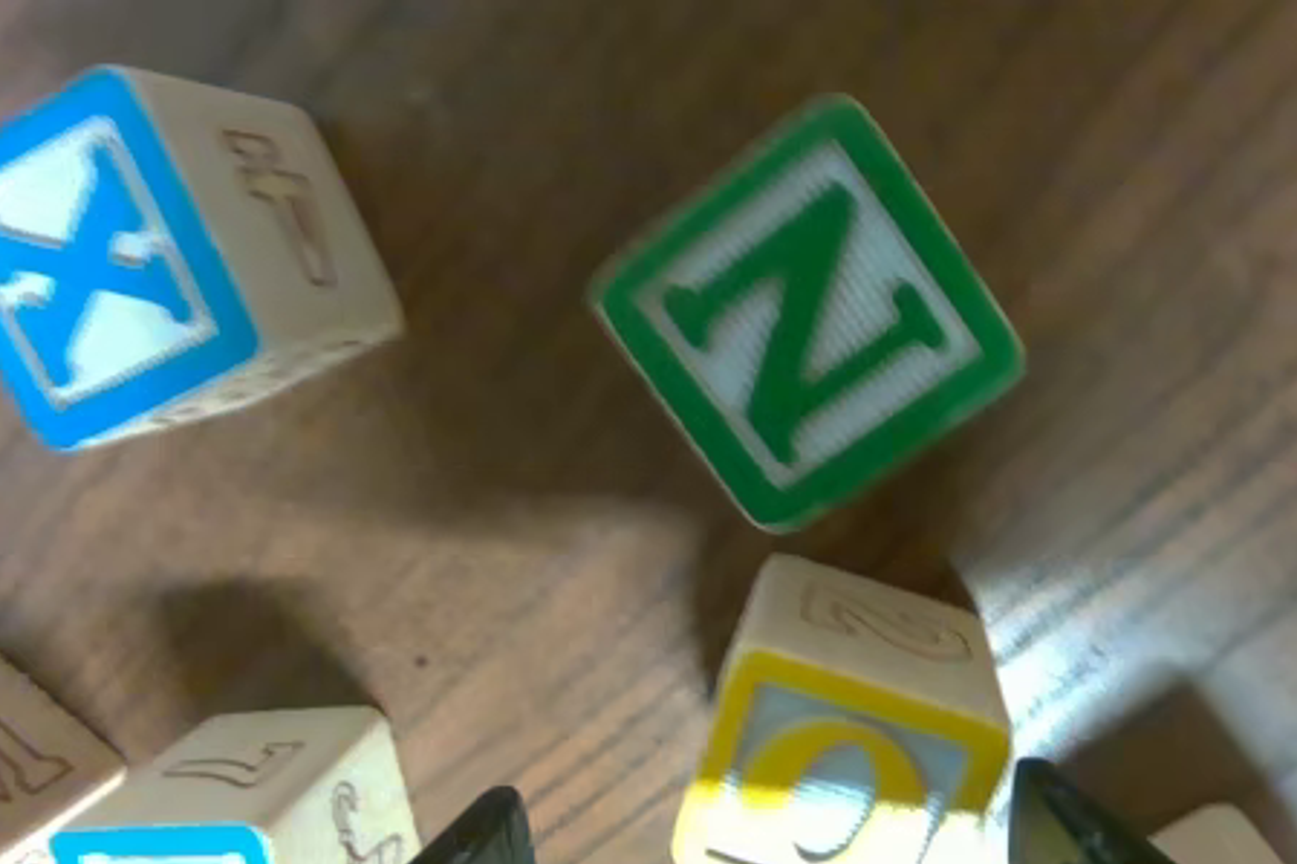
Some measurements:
Query: distance from camera to the blue-lettered cube located at (249, 839)? Measure in millimetres.
Result: 110 millimetres
Query: distance from camera to the yellow cube located at (859, 738)? Measure in millimetres.
Result: 96 millimetres
Query: distance from camera to the block located at (801, 316)? Measure in millimetres.
Result: 84 millimetres
Query: For a two-finger grasp, how wide is the block located at (801, 316)? Measure in millimetres.
Result: 29 millimetres
